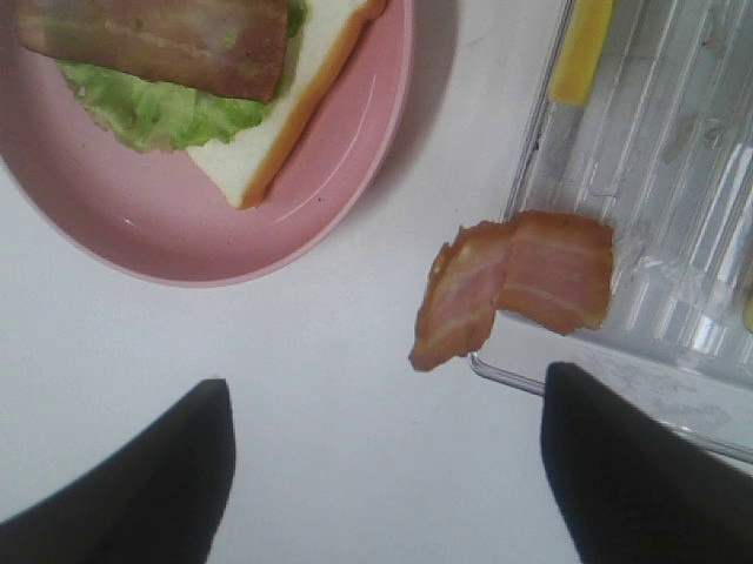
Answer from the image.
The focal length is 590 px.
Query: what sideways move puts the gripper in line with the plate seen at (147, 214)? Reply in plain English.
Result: To line the gripper up with the plate seen at (147, 214), it needs to move 10.6 centimetres to the left.
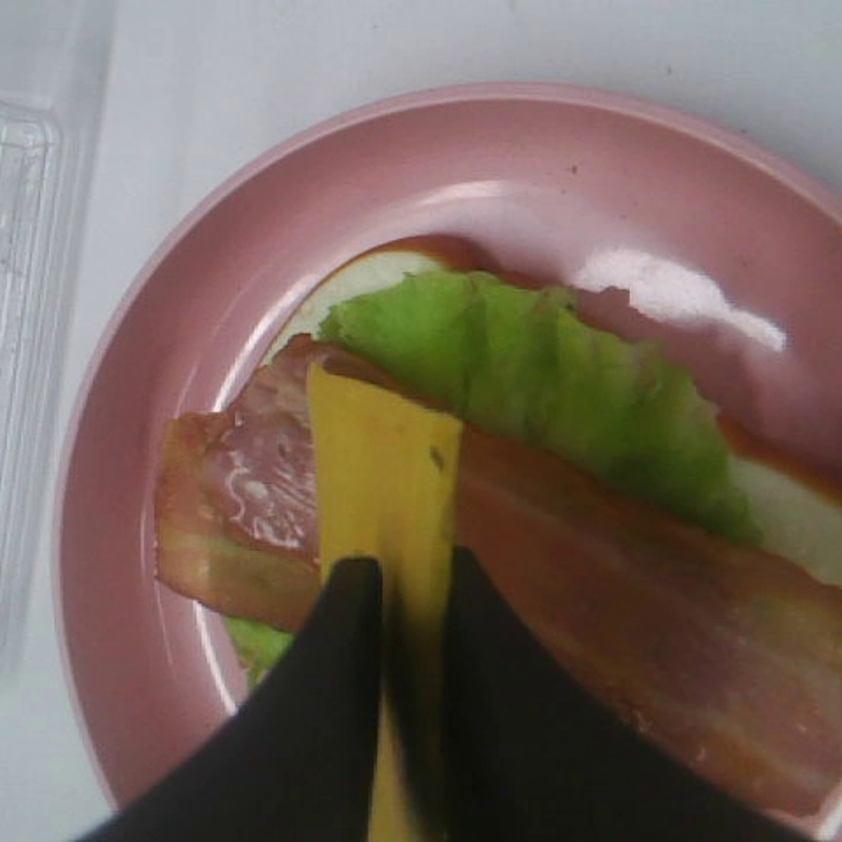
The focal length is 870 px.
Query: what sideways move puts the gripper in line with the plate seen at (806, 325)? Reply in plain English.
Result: To line the gripper up with the plate seen at (806, 325), it needs to move 7.9 centimetres to the right.
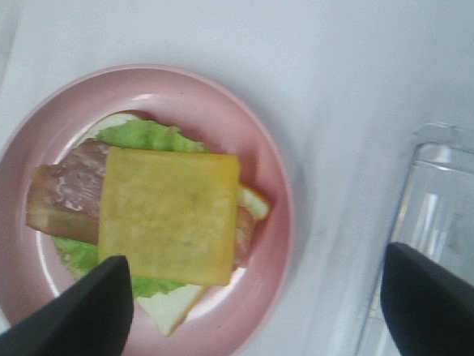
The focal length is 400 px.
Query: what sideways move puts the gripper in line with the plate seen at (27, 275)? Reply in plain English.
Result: To line the gripper up with the plate seen at (27, 275), it needs to move 14.9 centimetres to the left.
